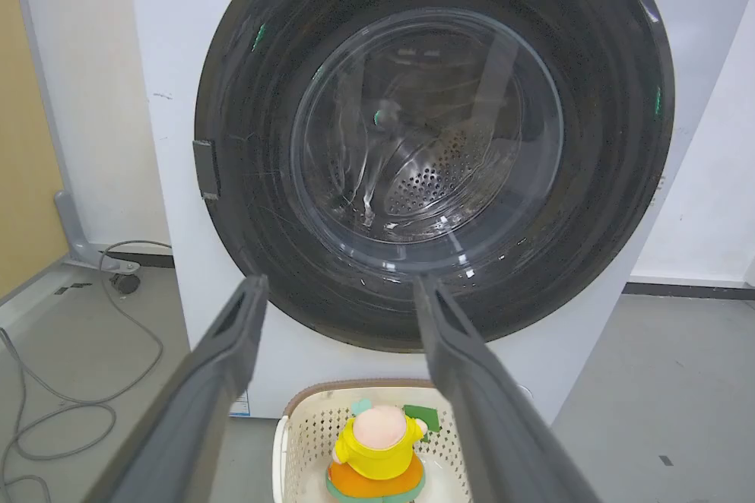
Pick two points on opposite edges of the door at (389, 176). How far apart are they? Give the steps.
Actual size ≈ 49.1 cm
Endpoints: (197, 176), (658, 176)
Size in the image = 658 - 197 = 461 px
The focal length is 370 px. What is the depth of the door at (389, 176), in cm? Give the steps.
Distance = focal length * actual size / size in the image = 370 * 49.1 / 461 = 39.4 cm
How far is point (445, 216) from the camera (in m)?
0.498
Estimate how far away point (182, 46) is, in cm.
36.9
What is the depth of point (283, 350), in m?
0.566
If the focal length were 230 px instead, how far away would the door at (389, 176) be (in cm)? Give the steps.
Distance = focal length * actual size / size in the image = 230 * 49.1 / 461 = 24.5 cm
